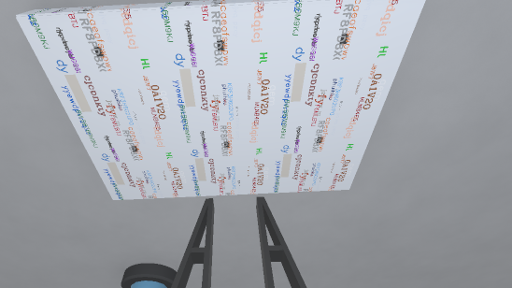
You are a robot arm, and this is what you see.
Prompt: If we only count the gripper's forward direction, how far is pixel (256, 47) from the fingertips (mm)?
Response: Roughly 102 millimetres ahead of the tips.

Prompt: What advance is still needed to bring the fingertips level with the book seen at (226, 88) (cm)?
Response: 10.2 centimetres along the approach axis.

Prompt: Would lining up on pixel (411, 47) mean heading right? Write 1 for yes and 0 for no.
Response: 1

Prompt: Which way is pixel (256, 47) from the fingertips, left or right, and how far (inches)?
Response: Maybe 0.6 inches to the right.

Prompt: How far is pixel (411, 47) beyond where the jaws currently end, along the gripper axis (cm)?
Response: About 12.4 centimetres, forward only.

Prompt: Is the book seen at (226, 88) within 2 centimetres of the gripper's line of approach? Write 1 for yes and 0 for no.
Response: 1

